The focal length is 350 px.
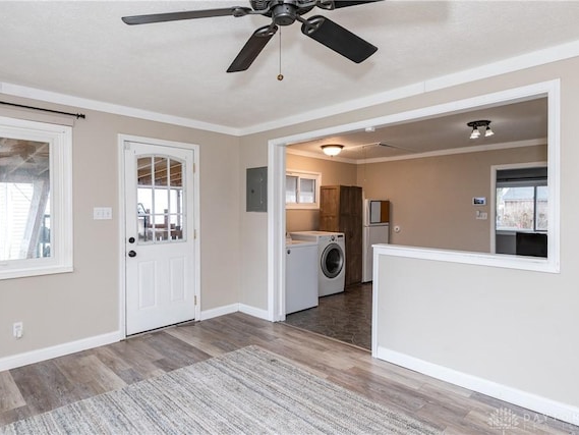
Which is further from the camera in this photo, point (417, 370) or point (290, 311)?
point (290, 311)

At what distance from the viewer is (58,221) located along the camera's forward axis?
10.7 ft

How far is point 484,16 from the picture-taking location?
6.65ft

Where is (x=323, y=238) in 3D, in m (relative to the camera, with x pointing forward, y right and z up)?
(5.44, 0.51, -0.33)

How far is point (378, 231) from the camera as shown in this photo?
6700 millimetres

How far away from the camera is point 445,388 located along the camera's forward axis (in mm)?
2749

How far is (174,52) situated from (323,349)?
287cm

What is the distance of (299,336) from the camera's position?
12.6 ft

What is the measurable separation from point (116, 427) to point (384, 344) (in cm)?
223

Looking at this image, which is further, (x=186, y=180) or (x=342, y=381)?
(x=186, y=180)

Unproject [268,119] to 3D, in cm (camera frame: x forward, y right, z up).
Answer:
(420, -26, 116)

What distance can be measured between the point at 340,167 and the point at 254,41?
5.40 meters

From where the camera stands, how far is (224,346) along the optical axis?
3.51 meters

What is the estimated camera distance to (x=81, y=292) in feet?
11.1

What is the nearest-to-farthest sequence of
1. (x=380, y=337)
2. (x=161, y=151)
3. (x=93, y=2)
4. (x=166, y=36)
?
1. (x=93, y=2)
2. (x=166, y=36)
3. (x=380, y=337)
4. (x=161, y=151)

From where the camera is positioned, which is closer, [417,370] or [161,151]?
[417,370]

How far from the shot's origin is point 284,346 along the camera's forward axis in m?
3.54

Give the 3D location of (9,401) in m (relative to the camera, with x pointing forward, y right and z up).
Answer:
(2.45, -2.00, -1.32)

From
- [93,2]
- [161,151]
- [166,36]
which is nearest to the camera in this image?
[93,2]

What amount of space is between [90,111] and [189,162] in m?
1.17

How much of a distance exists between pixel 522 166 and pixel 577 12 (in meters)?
3.92

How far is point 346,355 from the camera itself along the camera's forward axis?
11.0 ft

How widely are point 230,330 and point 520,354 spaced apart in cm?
273
